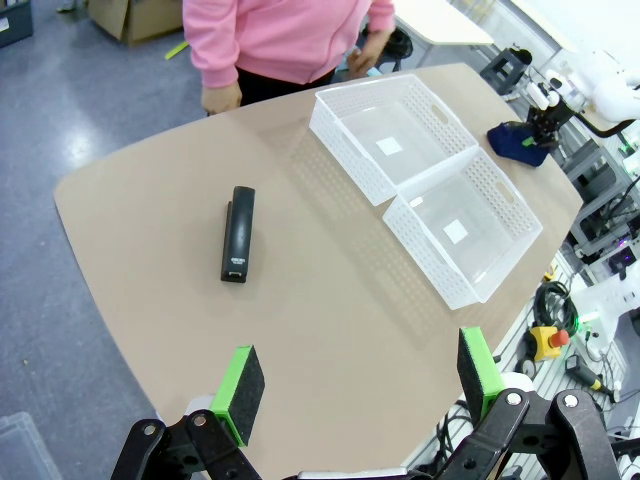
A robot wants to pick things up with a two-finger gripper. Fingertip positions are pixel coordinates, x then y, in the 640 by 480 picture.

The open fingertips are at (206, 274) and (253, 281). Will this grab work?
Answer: No

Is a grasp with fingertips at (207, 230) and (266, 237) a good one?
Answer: Yes

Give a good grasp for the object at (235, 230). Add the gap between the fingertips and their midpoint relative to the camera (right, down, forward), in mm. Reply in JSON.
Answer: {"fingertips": [[216, 234], [256, 238]], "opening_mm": 51, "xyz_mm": [-108, -11, 457]}

